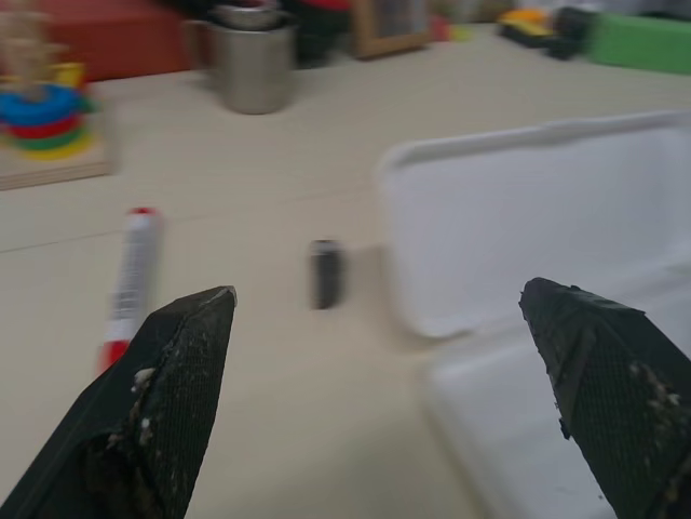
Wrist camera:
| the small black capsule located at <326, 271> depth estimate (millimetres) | 219 |
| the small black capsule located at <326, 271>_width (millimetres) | 16 |
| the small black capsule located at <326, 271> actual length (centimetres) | 3.7 |
